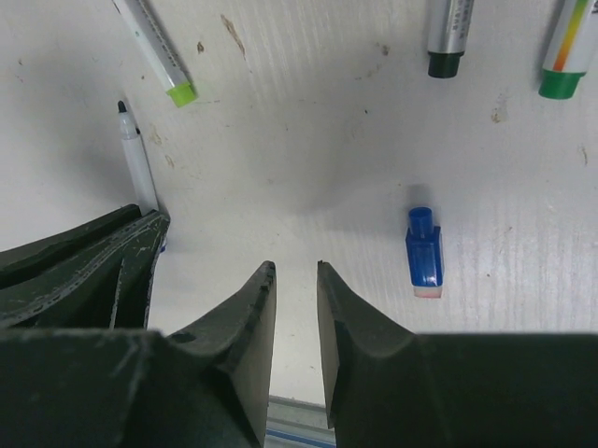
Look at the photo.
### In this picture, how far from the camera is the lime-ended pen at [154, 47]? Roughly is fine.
14 cm

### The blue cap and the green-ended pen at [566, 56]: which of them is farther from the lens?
the blue cap

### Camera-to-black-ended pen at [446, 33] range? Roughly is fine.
10 cm

